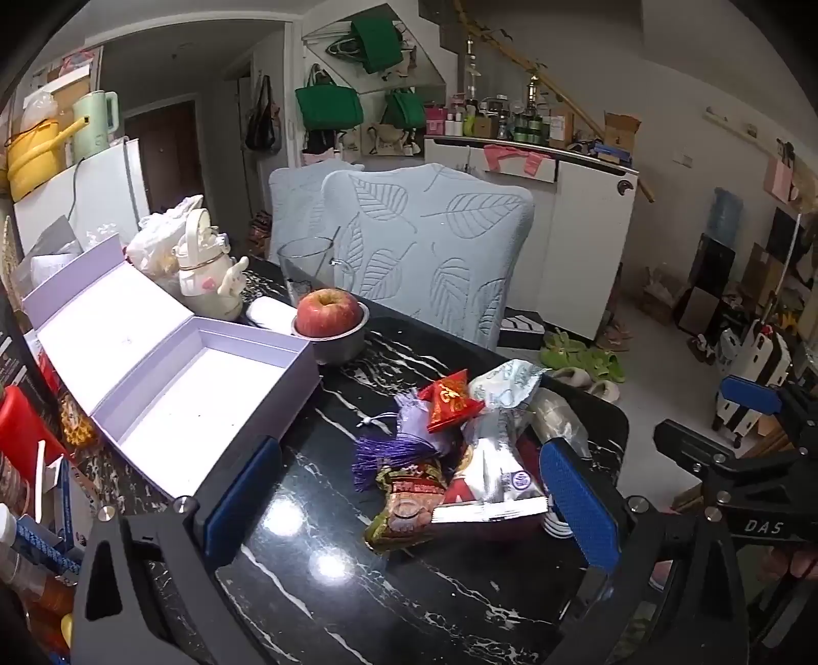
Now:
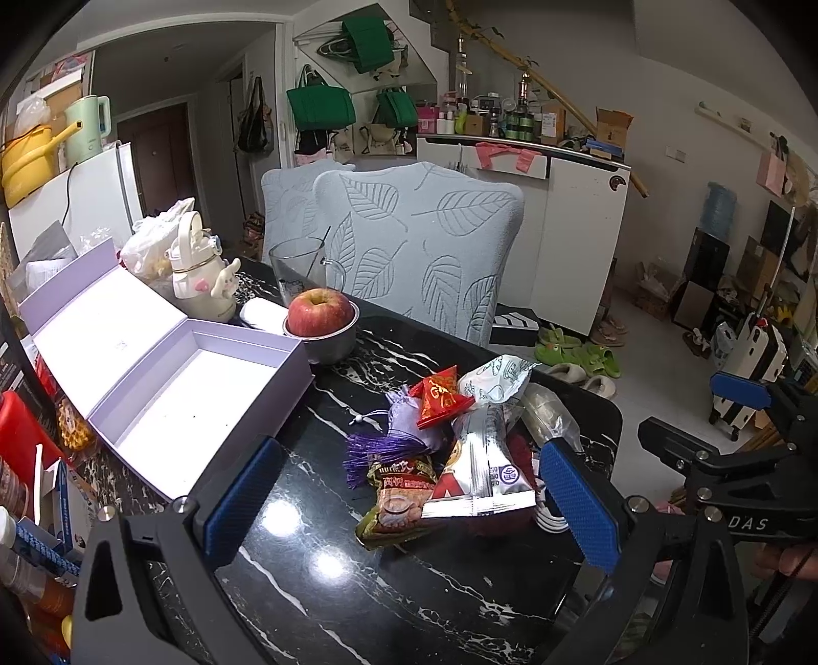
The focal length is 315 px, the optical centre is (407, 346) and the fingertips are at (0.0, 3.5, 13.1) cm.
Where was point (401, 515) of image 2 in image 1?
[410, 519]
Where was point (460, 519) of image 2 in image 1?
[470, 525]
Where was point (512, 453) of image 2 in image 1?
[523, 459]
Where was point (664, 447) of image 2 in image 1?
[680, 450]
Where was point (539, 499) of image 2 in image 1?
[548, 505]
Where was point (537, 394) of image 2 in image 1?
[546, 399]
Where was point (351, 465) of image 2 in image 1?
[359, 468]
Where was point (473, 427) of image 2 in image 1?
[485, 433]
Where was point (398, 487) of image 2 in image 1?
[408, 491]
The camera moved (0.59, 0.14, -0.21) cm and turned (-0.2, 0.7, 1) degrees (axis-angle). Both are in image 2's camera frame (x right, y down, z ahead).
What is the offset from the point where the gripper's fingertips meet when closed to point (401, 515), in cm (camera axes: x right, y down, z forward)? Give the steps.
Same point in image 1: (410, 519)
Lens distortion: too large to triangulate
Depth by eye ≈ 19.0 cm
Right of the camera ≈ -0.4 cm
Down from the camera ≈ 11.4 cm
Offset = (right, down, depth) - fingertips = (-0.4, 11.4, 19.0) - (0.0, 3.5, 13.1) = (-0.4, 7.9, 5.9) cm
Between the fingers? no
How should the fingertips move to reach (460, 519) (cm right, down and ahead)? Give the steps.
Same point in image 1: (470, 525)
Lens distortion: too large to triangulate
Depth by eye ≈ 16.5 cm
Right of the camera ≈ 3.1 cm
Down from the camera ≈ 10.3 cm
Offset = (right, down, depth) - fingertips = (3.1, 10.3, 16.5) - (0.0, 3.5, 13.1) = (3.1, 6.8, 3.4) cm
Between the fingers? no
